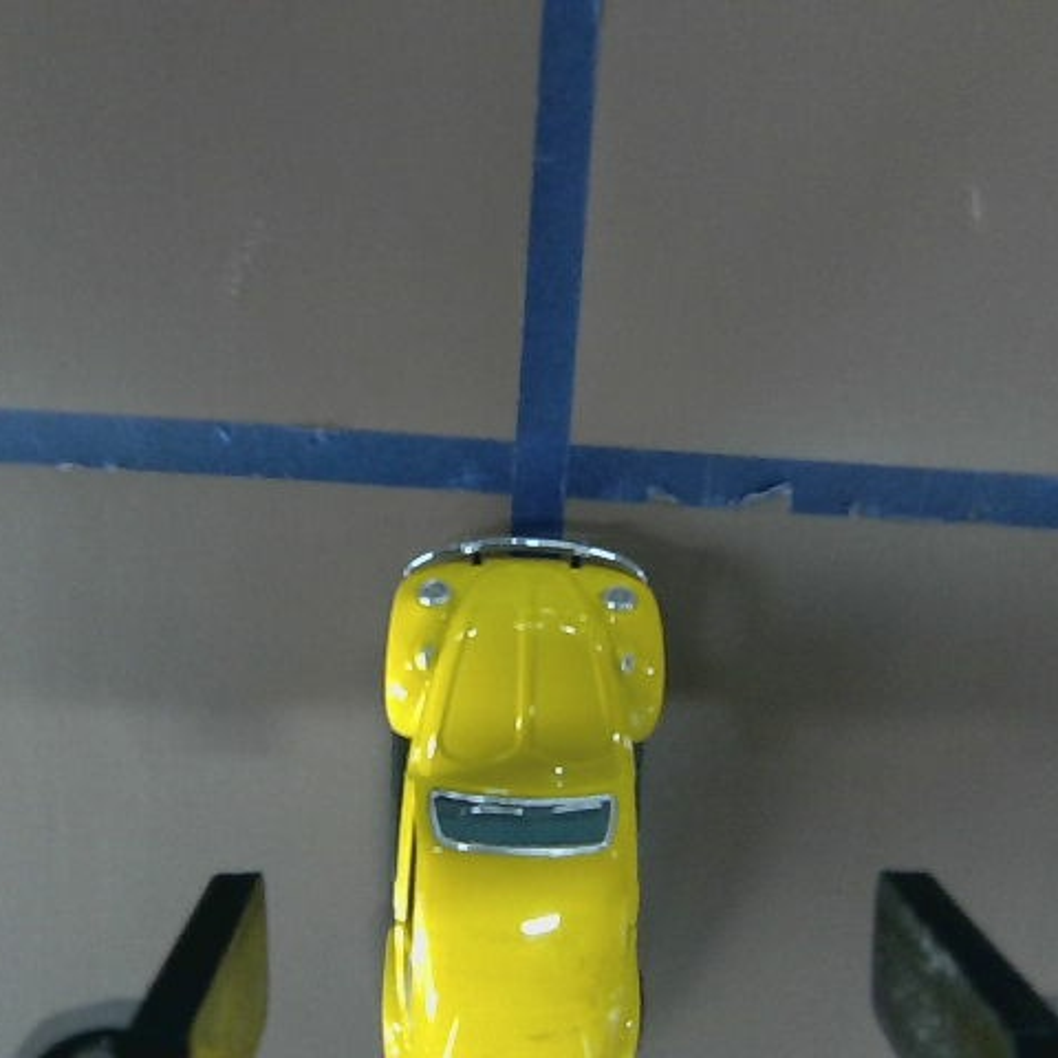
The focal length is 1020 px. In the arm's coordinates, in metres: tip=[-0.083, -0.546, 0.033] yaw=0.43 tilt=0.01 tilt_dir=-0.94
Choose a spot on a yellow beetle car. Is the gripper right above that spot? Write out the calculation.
Yellow beetle car: at (525, 880)
Going straight down, the gripper lands at: (563, 899)
Offset right in the image ≈ -0.006 m
Offset up in the image ≈ 0.004 m
Image right, in the arm's axes = (cos(yaw), sin(yaw)) = (cos(0.43), sin(0.43)) = (0.909, 0.417)
Image up, in the arm's axes = (-sin(yaw), cos(yaw)) = (-0.417, 0.909)
Move = offset right × image right + offset up × image up = -0.006 × (0.909, 0.417) + 0.004 × (-0.417, 0.909) = (-0.007, 0.001) m
New position = tip + move = (-0.083, -0.546) + (-0.007, 0.001) = (-0.090, -0.545) m
Length of the move = √((-0.007)² + 0.001²) = 0.007 m
Lined up (within 0.02 m)? 0.007 < 0.02, so yes
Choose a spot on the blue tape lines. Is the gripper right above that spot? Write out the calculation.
Blue tape lines: at (558, 243)
Going straight down, the gripper lands at: (563, 899)
Offset right in the image ≈ 0.002 m
Offset up in the image ≈ 0.105 m
Image right, in the arm's axes = (cos(yaw), sin(yaw)) = (cos(0.43), sin(0.43)) = (0.909, 0.417)
Image up, in the arm's axes = (-sin(yaw), cos(yaw)) = (-0.417, 0.909)
Move = offset right × image right + offset up × image up = 0.002 × (0.909, 0.417) + 0.105 × (-0.417, 0.909) = (-0.042, 0.096) m
New position = tip + move = (-0.083, -0.546) + (-0.042, 0.096) = (-0.125, -0.450) m
Length of the move = √((-0.042)² + 0.096²) = 0.105 m
Lined up (within 0.02 m)? 0.105 ≥ 0.02, so no
